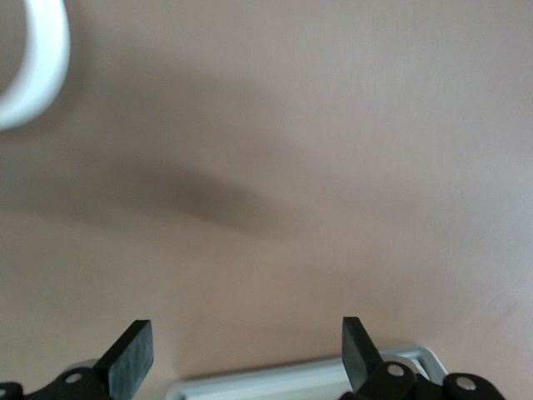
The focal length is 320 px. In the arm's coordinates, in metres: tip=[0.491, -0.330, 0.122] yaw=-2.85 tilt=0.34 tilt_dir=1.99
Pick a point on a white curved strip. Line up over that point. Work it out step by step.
White curved strip: pixel (36, 85)
Where the gripper would land: (250, 218)
Offset right in the image ≈ -0.136 m
Offset up in the image ≈ 0.111 m
Image right, in the arm's axes = (cos(yaw), sin(yaw)) = (cos(-2.85), sin(-2.85)) = (-0.958, -0.287)
Image up, in the arm's axes = (-sin(yaw), cos(yaw)) = (0.287, -0.958)
Move = offset right * image right + offset up * image up = -0.136 * (-0.958, -0.287) + 0.111 * (0.287, -0.958) = (0.162, -0.067) m
Target = tip + move = (0.491, -0.330) + (0.162, -0.067) = (0.653, -0.397) m
Distance to move = sqrt(0.162^2 + (-0.067)^2) = 0.175 m
Lined up already (within 0.02 m)? 0.175 >= 0.02, so no
